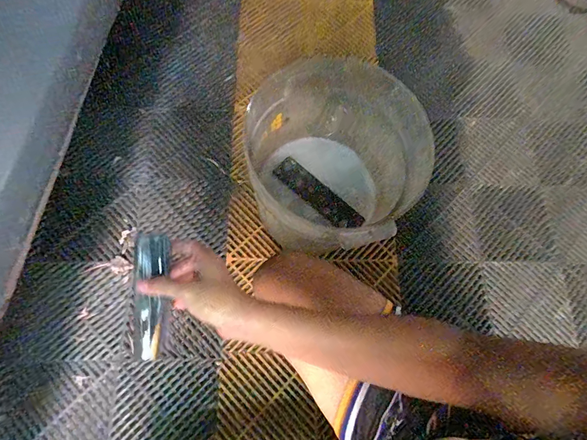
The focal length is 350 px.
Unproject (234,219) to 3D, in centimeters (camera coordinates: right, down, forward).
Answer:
(-13.6, -0.1, 81.3)

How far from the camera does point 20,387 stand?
0.649 metres

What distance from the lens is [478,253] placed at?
817 mm

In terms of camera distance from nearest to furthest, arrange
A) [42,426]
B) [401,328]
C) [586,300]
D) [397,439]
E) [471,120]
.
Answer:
[401,328] → [397,439] → [42,426] → [586,300] → [471,120]

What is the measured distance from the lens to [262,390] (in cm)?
71.8

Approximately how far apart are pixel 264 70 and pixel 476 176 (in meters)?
0.599

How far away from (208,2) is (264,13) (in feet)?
0.501

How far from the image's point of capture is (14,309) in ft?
2.209

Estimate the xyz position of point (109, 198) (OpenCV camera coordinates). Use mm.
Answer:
(-407, -48, 782)

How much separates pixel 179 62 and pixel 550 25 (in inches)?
35.86

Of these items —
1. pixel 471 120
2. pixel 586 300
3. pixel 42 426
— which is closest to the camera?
pixel 42 426

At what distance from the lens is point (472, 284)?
31.03 inches

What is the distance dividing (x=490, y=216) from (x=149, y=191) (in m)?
0.804

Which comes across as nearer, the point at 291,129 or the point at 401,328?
the point at 401,328

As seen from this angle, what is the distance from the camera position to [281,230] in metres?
0.787

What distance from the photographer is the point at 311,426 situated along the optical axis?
694 millimetres

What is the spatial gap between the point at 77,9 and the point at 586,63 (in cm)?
108.4

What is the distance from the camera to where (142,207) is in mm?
801

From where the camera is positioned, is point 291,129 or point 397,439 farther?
point 291,129

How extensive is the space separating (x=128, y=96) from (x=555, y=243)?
106.8 cm

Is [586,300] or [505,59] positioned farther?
[505,59]

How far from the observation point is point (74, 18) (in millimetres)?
442

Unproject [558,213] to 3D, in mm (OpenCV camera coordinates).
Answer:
(662, -17, 882)
